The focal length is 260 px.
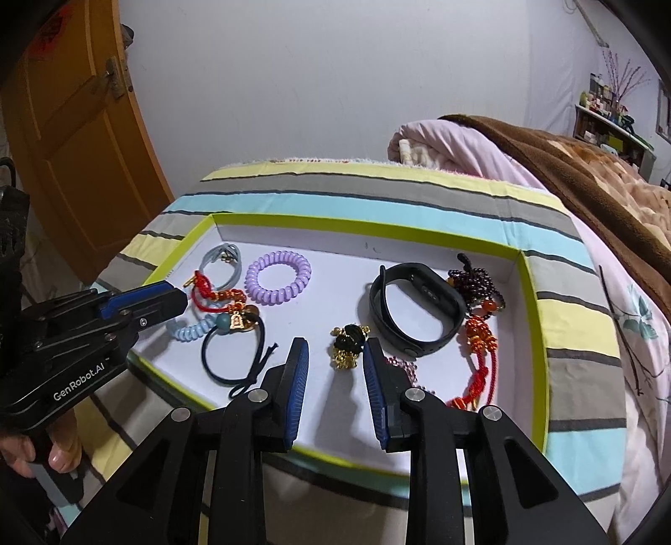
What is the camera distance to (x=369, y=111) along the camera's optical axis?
1.036 meters

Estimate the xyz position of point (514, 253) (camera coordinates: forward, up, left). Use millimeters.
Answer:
(154, 21, -131)

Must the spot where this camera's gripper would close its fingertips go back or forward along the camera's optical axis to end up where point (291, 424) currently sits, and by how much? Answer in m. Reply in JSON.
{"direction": "back", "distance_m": 0.055}

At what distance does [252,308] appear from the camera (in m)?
0.177

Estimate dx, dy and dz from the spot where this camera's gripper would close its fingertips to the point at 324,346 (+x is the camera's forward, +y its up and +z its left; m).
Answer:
(0.029, -0.004, 0.007)

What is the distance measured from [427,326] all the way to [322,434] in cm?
9.3

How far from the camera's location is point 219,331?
17.4 cm

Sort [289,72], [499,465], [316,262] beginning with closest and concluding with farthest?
[499,465] → [316,262] → [289,72]

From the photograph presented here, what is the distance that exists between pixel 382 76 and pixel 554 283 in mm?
1215

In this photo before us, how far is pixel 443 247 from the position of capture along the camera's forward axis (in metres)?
0.177

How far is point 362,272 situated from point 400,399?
0.128m

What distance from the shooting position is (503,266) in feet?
0.536

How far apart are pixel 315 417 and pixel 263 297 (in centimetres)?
9.3

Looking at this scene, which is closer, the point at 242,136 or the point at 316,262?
the point at 316,262

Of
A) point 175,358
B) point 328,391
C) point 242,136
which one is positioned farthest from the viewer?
point 242,136

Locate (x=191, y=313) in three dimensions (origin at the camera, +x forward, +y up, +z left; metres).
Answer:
(0.188, -0.026, 0.116)

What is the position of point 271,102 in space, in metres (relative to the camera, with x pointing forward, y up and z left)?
(0.942, 0.810, 0.280)

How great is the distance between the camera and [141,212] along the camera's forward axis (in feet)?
2.808

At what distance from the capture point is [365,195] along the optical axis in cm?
27.9

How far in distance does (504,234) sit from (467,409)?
17.7cm

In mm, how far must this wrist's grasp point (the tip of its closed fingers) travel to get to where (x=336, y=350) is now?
23

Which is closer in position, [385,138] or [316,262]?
[316,262]

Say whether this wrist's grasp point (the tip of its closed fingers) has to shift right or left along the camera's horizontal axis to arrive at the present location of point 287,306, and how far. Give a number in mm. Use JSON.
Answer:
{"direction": "left", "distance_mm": 34}

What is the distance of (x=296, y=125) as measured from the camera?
1045mm

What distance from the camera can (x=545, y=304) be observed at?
15.0 centimetres

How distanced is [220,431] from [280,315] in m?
0.115

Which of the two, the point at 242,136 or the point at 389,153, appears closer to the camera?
the point at 389,153
